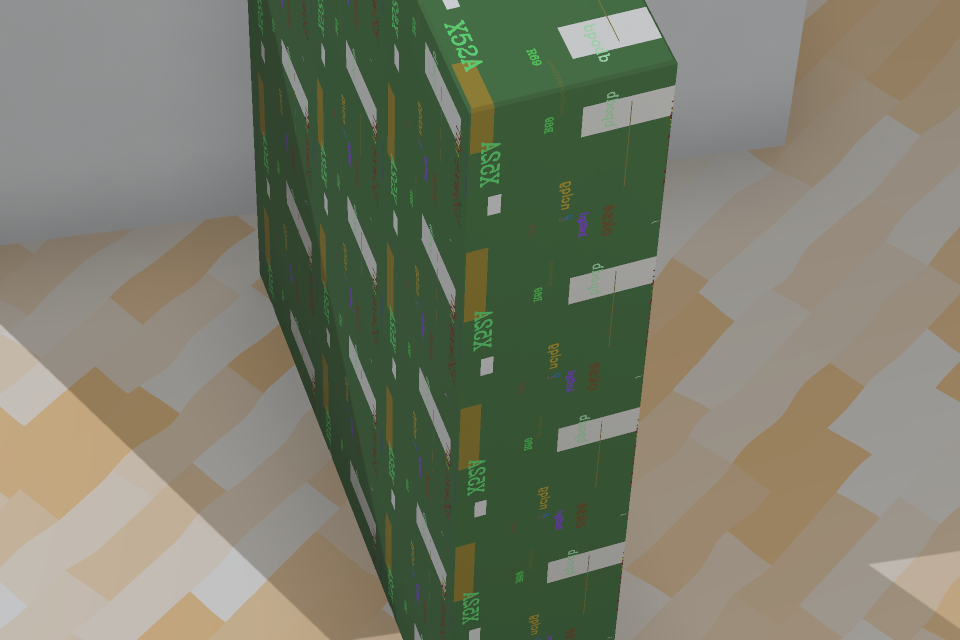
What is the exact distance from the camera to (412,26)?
2.526 ft

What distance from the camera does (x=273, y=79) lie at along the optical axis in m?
0.96

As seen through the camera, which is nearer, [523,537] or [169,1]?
[523,537]

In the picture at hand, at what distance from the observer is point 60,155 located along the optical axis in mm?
1052

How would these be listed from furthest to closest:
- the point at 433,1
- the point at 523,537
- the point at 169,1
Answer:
the point at 169,1 → the point at 523,537 → the point at 433,1

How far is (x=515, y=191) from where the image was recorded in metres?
0.77

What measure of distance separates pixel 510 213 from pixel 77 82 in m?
0.29

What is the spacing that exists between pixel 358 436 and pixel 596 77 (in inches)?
10.09

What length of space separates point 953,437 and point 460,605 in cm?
21.8

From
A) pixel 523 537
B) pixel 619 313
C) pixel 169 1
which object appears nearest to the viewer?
pixel 619 313

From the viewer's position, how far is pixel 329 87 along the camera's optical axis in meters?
0.89

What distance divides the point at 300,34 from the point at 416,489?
13.4 cm

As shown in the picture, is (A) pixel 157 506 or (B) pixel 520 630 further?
(A) pixel 157 506

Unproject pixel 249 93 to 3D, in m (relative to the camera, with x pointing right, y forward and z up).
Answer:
(-0.076, 1.046, 0.074)

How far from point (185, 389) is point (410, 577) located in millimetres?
134

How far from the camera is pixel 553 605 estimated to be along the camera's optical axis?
91.8 centimetres

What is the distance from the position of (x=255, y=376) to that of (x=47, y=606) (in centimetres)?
11.0

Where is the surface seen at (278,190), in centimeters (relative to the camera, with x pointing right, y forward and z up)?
(-6.3, 100.2, 4.1)

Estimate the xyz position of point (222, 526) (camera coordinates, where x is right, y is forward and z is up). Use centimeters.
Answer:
(-8.2, 101.2, -6.6)

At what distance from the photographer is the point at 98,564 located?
3.288ft

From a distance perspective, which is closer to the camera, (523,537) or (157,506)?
(523,537)

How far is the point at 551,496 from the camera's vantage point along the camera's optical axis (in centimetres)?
87.3

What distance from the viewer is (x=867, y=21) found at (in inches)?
45.58
